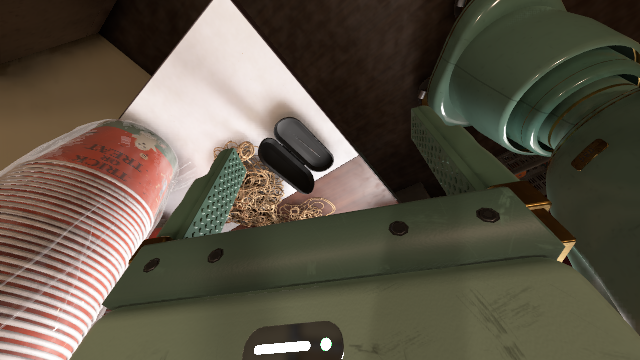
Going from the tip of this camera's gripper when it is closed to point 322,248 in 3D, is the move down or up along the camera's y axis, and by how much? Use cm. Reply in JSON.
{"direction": "down", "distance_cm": 4.1}

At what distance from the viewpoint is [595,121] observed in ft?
1.393

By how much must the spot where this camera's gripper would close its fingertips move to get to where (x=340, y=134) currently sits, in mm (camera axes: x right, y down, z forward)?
(37, -60, 283)

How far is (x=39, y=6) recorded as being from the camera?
0.601 metres

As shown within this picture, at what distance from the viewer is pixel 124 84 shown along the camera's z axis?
921 millimetres

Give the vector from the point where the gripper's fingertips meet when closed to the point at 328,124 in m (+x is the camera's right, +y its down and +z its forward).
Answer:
(0.014, -0.075, 0.269)

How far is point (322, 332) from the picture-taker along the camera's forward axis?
44 mm

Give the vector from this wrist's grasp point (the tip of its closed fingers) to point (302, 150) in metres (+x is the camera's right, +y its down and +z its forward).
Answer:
(-0.034, -0.033, 0.302)

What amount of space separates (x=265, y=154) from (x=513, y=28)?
75.9 centimetres

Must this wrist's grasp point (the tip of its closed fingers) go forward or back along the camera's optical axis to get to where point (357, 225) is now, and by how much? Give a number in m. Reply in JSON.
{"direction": "back", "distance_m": 0.088}

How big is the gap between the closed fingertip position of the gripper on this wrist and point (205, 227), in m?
0.082

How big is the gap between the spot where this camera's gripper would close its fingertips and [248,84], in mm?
277

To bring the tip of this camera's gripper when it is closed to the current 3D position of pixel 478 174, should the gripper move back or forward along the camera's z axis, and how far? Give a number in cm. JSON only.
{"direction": "back", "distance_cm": 6.8}

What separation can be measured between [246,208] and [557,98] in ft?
2.409

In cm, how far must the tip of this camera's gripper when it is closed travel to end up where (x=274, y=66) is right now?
25.8

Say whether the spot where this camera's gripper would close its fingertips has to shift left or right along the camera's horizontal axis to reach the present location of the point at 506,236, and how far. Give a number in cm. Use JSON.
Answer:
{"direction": "right", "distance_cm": 3.9}

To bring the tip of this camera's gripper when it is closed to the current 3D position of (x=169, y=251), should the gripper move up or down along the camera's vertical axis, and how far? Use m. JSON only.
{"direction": "down", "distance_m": 0.046}

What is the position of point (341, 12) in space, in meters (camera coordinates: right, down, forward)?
(0.082, -0.641, 0.901)

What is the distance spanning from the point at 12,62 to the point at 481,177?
1.146m

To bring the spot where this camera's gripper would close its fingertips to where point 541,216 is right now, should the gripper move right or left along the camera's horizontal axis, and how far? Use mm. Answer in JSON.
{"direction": "right", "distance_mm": 62}
